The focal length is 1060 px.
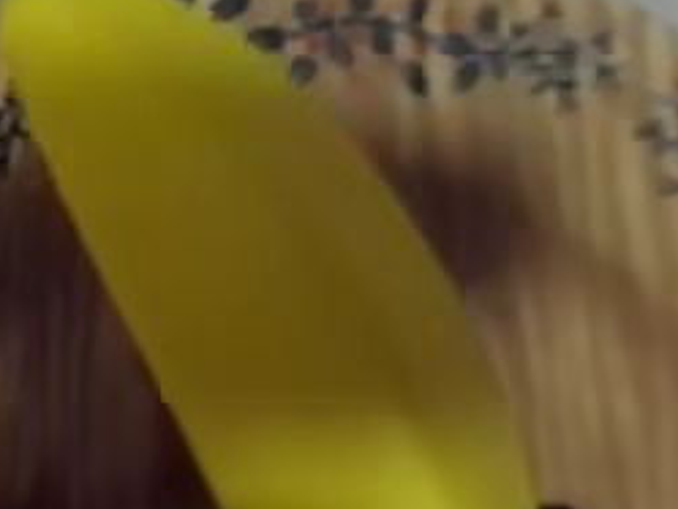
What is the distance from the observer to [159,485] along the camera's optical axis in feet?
0.75

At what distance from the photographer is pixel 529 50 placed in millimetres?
223

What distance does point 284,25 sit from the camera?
0.22m

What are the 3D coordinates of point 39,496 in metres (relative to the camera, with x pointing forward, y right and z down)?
(0.230, -0.068, 0.055)

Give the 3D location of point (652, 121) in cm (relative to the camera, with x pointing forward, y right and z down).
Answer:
(22.4, 6.9, -2.9)

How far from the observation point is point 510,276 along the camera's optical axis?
227 mm

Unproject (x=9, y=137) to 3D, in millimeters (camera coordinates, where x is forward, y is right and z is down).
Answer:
(222, -72, -25)

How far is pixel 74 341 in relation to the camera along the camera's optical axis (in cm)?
22.7

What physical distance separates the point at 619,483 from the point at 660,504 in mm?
12

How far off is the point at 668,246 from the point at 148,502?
12.9 cm

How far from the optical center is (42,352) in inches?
8.94

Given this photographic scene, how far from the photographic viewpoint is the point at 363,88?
0.22m

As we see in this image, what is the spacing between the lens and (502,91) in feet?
0.73

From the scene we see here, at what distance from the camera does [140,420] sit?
229 millimetres
